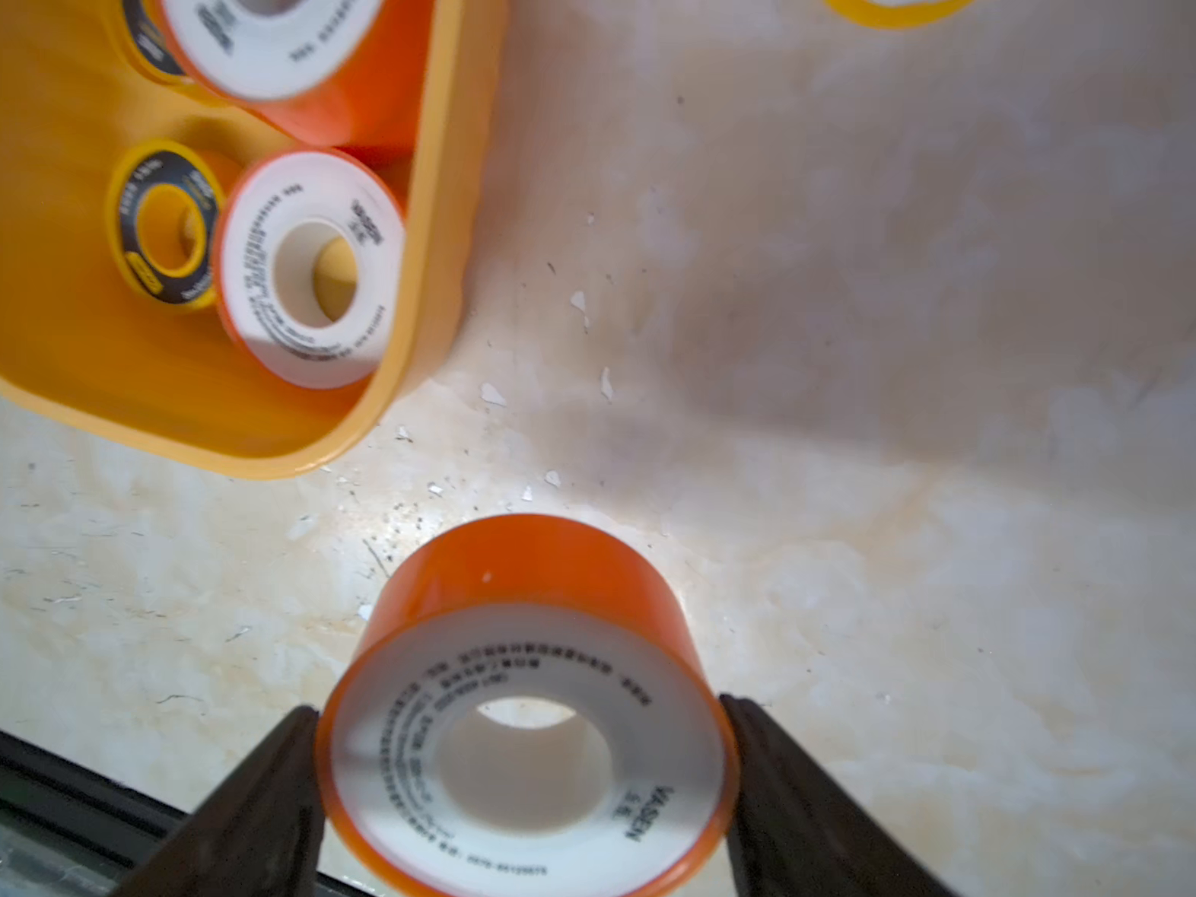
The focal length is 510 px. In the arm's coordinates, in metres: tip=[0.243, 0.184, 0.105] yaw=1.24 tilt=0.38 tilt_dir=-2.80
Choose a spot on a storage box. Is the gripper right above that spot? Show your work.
Storage box: at (14, 301)
Going straight down, the gripper lands at: (591, 546)
Offset right in the picture ~ -0.182 m
Offset up in the picture ~ 0.079 m
Picture right, in the arm's axes = (cos(yaw), sin(yaw)) = (cos(1.24), sin(1.24)) = (0.325, 0.946)
Picture up, in the arm's axes = (-sin(yaw), cos(yaw)) = (-0.946, 0.325)
Move = offset right * picture right + offset up * picture up = -0.182 * (0.325, 0.946) + 0.079 * (-0.946, 0.325) = (-0.134, -0.146) m
Target = tip + move = (0.243, 0.184) + (-0.134, -0.146) = (0.109, 0.038) m
Distance to move = sqrt((-0.134)**2 + (-0.146)**2) = 0.198 m
Lined up (within 0.02 m)? 0.198 >= 0.02, so no
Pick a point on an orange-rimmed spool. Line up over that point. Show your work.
Orange-rimmed spool: at (523, 617)
Going straight down, the gripper lands at: (591, 546)
Offset right in the picture ~ 0.003 m
Offset up in the picture ~ 0.029 m, after correcting for the viewing angle (in raw pixels, the point is below the landing spot)
Picture right, in the arm's axes = (cos(yaw), sin(yaw)) = (cos(1.24), sin(1.24)) = (0.325, 0.946)
Picture up, in the arm's axes = (-sin(yaw), cos(yaw)) = (-0.946, 0.325)
Move = offset right * picture right + offset up * picture up = 0.003 * (0.325, 0.946) + 0.029 * (-0.946, 0.325) = (-0.026, 0.012) m
Target = tip + move = (0.243, 0.184) + (-0.026, 0.012) = (0.217, 0.196) m
Distance to move = sqrt((-0.026)**2 + 0.012**2) = 0.029 m
Lined up to begin with (within 0.02 m)? 0.029 >= 0.02, so no
